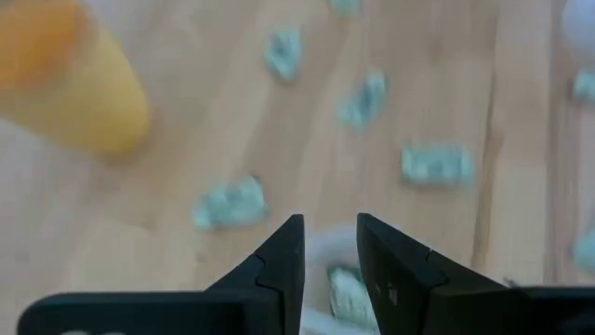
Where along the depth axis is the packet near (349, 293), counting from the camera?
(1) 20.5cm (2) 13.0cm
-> 1
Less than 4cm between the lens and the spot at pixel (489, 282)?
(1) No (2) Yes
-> 1
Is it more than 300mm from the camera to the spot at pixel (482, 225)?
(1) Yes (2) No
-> 2
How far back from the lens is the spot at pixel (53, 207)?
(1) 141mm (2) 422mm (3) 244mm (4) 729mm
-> 3
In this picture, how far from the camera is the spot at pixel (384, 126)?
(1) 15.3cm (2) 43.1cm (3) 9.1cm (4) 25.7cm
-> 4
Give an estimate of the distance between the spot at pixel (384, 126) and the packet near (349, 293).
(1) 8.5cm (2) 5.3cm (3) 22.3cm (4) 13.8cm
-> 4
